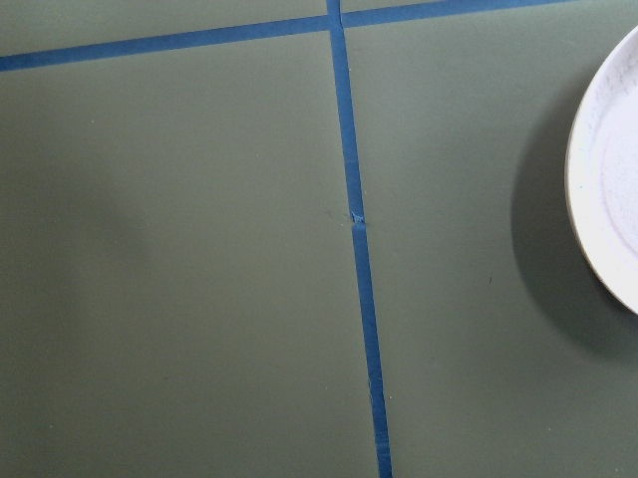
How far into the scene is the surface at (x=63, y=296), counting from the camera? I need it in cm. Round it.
33 centimetres
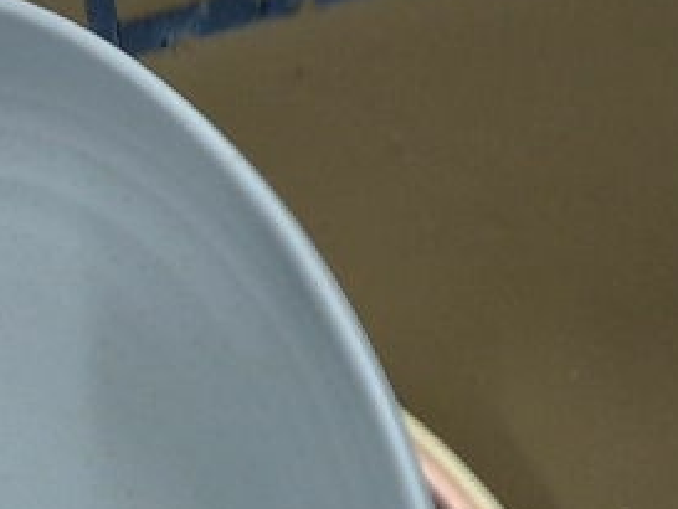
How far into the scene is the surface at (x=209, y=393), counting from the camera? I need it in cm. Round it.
18 centimetres
